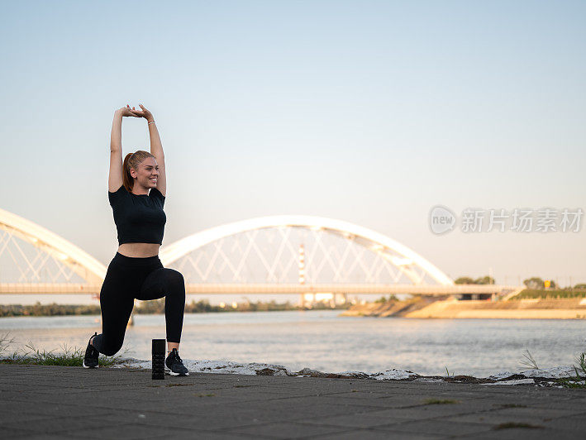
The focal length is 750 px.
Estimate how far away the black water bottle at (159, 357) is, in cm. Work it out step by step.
Endpoints: (158, 339), (158, 379)
Physical span ≈ 27.8 cm
Span in the image = 379 − 339 = 40 px
Distance from the camera = focal length × physical span / span in the image = 750 × 27.8 / 40 = 521.2 cm
